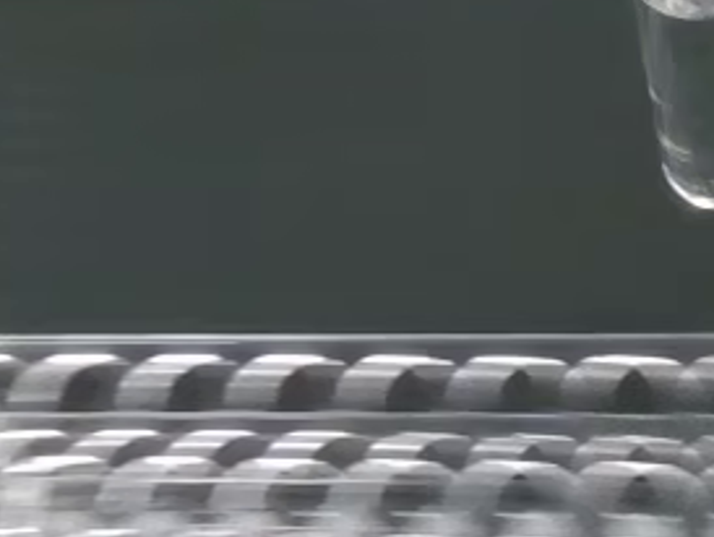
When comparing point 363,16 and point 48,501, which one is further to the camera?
point 363,16

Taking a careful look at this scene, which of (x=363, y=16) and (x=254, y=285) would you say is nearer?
(x=254, y=285)

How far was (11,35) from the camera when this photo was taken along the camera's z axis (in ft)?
1.687

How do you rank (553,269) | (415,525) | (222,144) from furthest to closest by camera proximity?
(222,144) > (553,269) > (415,525)

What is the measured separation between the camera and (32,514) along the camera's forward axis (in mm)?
408

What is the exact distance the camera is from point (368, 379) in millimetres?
417

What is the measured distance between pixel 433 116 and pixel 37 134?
0.396ft

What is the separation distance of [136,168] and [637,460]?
17.5 cm

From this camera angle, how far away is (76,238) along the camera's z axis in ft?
1.516

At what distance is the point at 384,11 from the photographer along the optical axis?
49.8 centimetres

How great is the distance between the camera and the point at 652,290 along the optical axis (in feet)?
1.393

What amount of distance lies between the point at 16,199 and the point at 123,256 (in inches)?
1.64

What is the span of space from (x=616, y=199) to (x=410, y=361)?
0.077m

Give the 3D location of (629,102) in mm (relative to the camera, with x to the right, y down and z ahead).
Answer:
(80, -49, 463)

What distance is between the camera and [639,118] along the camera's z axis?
459mm

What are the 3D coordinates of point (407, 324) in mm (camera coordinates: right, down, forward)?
(14, 15, 430)

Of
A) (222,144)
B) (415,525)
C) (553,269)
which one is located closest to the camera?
(415,525)

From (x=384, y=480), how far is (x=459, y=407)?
0.089 feet

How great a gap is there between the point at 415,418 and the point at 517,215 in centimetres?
7.0

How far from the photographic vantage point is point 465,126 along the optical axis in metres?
0.467

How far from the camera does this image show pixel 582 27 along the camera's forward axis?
1.583 ft

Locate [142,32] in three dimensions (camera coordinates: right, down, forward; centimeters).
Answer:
(-6.9, -7.5, 50.7)

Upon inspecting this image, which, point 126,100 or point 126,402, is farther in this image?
point 126,100
